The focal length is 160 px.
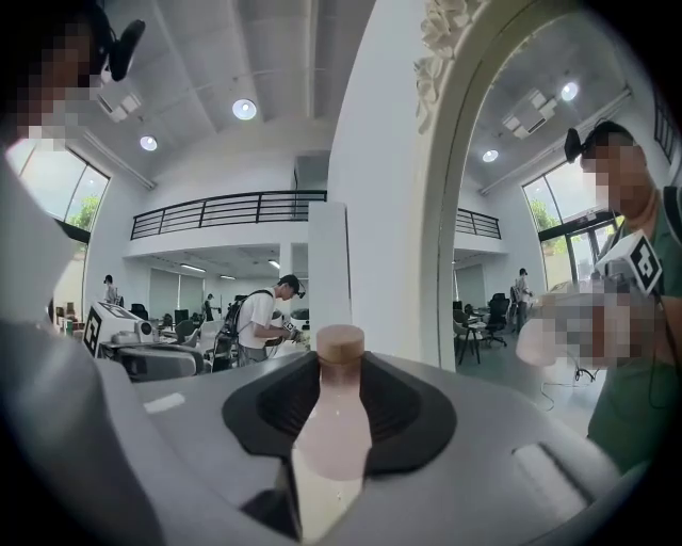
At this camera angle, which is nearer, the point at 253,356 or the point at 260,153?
the point at 253,356

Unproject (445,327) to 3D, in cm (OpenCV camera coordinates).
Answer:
(15.5, 7.9, 20.4)

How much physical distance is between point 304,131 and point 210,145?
117.63 inches

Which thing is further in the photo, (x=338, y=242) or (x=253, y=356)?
(x=253, y=356)

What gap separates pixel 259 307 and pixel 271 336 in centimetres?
28.6

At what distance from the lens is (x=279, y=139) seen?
361.0cm

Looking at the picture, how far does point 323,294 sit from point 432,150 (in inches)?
34.32

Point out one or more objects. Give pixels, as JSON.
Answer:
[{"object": "small pink bottle", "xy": [333, 428]}]

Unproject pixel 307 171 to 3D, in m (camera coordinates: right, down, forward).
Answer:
(-0.958, -3.054, 4.276)

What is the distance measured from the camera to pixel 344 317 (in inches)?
37.60

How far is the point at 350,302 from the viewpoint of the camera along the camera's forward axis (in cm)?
96.7

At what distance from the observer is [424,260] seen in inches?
8.42

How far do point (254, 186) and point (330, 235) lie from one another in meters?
3.809

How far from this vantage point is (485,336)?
2.611 meters

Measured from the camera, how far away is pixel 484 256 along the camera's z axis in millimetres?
4292

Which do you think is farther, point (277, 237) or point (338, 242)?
point (277, 237)

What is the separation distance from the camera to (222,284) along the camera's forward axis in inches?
240.19

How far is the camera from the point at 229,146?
3.441 meters
